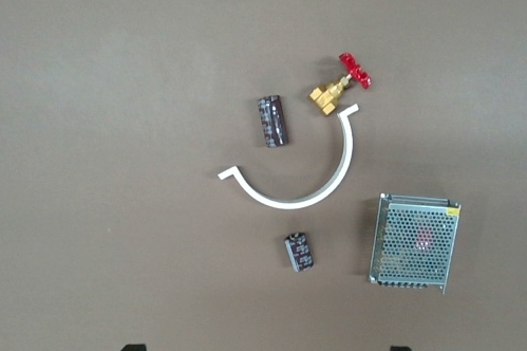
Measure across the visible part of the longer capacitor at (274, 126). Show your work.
Physical span ≈ 6.2 cm
Opposite edges: (268, 97), (278, 146)
Apparent span = √((278 − 268)² + (146 − 97)²) = 50 px
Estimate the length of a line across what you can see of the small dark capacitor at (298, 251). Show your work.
Physical span ≈ 5.0 cm
Opposite edges: (294, 234), (304, 270)
Apparent span = √((304 − 294)² + (270 − 234)²) = 37 px
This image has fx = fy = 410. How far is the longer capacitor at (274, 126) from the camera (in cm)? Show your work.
Depth = focal length × physical span ÷ apparent span = 410 × 6.2 ÷ 50 = 50.8 cm
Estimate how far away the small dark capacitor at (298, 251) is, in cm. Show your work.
Depth = focal length × physical span ÷ apparent span = 410 × 5.0 ÷ 37 = 55.4 cm
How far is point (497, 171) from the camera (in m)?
0.579
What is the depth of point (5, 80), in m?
0.497
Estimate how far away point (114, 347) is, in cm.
59.1
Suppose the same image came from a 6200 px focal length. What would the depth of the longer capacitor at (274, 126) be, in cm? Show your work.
Depth = focal length × physical span ÷ apparent span = 6200 × 6.2 ÷ 50 = 768.8 cm
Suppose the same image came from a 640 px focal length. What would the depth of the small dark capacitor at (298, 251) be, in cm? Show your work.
Depth = focal length × physical span ÷ apparent span = 640 × 5.0 ÷ 37 = 86.5 cm
